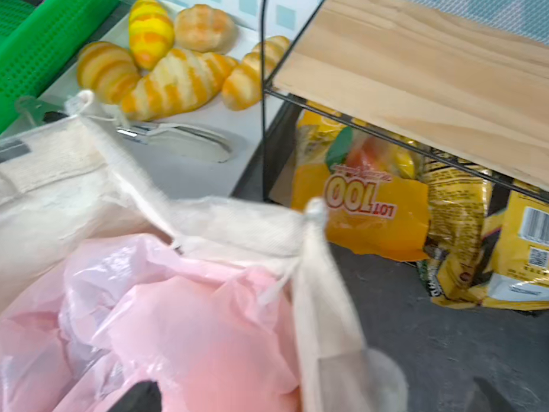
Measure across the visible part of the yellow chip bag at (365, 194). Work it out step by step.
Real span: about 12.7 cm
Edges: (295, 167), (428, 219)
Span in the image = sqrt((428 - 295)^2 + (219 - 167)^2) = 143 px
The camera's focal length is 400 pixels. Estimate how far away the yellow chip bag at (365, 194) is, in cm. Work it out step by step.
Depth = focal length * real span / span in the image = 400 * 12.7 / 143 = 35.5 cm
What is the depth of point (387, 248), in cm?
35.9
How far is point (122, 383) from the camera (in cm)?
18.4
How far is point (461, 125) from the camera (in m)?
0.296
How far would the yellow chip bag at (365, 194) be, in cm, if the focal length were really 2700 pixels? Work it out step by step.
Depth = focal length * real span / span in the image = 2700 * 12.7 / 143 = 239.8 cm
